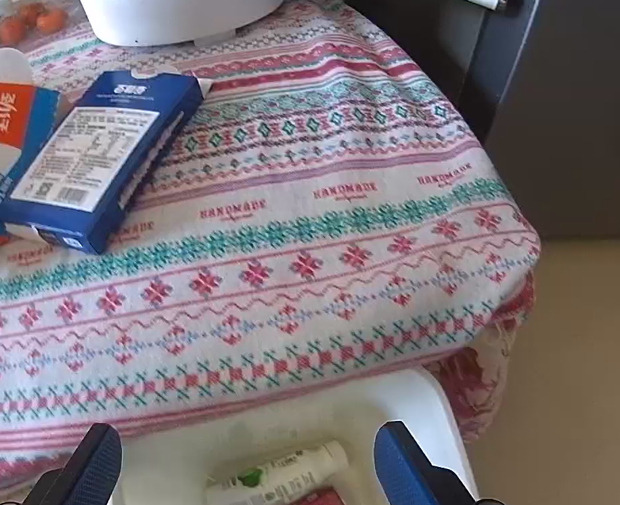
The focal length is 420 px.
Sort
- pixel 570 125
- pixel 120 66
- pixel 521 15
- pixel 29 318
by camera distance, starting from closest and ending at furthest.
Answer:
1. pixel 29 318
2. pixel 521 15
3. pixel 120 66
4. pixel 570 125

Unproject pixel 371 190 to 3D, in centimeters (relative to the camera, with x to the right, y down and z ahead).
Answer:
(4.0, -4.0, 26.5)

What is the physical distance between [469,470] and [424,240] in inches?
5.65

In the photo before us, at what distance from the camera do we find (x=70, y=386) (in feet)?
0.623

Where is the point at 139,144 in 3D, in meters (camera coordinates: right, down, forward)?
(-0.110, -0.075, 0.256)

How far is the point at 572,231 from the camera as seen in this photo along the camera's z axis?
1.974ft

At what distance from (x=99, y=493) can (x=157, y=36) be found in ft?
1.250

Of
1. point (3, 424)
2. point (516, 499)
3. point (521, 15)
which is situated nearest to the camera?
point (3, 424)

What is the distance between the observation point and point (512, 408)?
1.628ft

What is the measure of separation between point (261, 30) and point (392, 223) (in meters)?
0.257

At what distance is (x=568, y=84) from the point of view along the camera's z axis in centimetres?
34.7

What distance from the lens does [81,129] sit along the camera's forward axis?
26.5 cm

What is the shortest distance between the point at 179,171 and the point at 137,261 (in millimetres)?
74

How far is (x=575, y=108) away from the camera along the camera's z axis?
0.375 meters

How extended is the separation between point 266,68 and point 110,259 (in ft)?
0.707

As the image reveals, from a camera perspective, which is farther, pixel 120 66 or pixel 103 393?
pixel 120 66

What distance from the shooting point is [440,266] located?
0.224 meters

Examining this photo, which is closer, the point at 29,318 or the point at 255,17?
the point at 29,318

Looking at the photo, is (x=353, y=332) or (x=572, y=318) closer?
(x=353, y=332)

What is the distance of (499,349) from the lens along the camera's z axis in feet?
0.940

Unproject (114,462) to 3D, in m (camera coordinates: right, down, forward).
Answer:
(-0.054, 0.057, 0.096)

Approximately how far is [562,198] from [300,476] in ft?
1.672

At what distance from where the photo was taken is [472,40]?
0.397 metres
